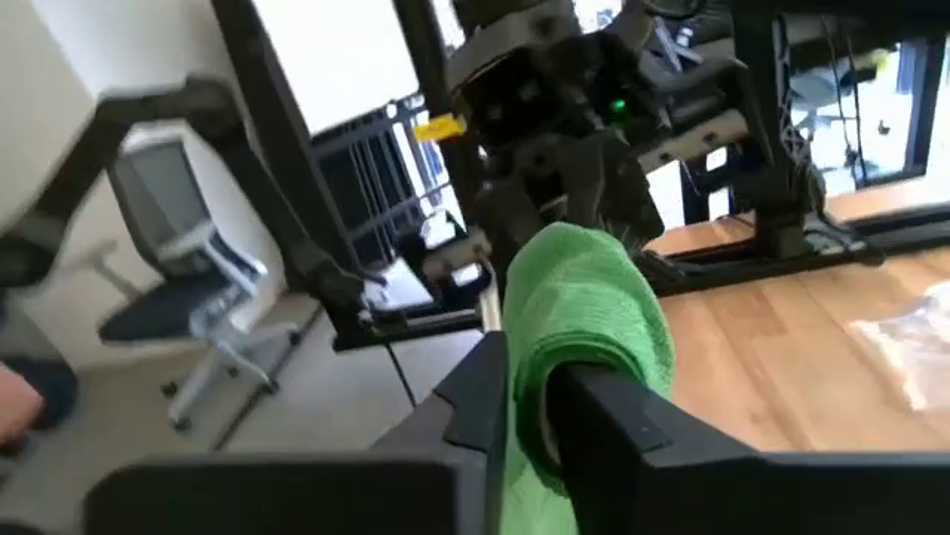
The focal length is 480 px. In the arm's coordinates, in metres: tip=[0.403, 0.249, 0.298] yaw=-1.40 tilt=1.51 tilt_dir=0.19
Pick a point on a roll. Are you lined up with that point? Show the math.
Roll: pixel (585, 327)
Where the gripper would land, going straight down: (529, 352)
Error right in the image: about 0.013 m
Error up in the image: about -0.017 m (as if seen from straight overhead; perspective puts the point's pixel above the landing spot)
Image right, in the arm's axes = (cos(yaw), sin(yaw)) = (cos(-1.40), sin(-1.40)) = (0.170, -0.985)
Image up, in the arm's axes = (-sin(yaw), cos(yaw)) = (0.985, 0.170)
Move = error right * image right + error up * image up = 0.013 * (0.170, -0.985) + (-0.017) * (0.985, 0.170) = (-0.015, -0.016) m
Goal = tip + move = (0.403, 0.249) + (-0.015, -0.016) = (0.388, 0.233) m
Length of the move = sqrt((-0.015)^2 + (-0.016)^2) = 0.022 m
Lined up (within 0.02 m)? 0.022 >= 0.02, so no
